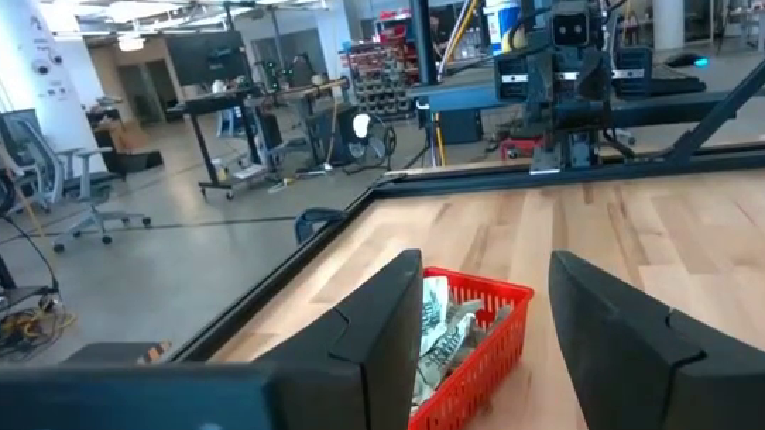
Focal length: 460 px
From the end effector fingertips to the red basket near [465, 391] it is 7.1 inches.
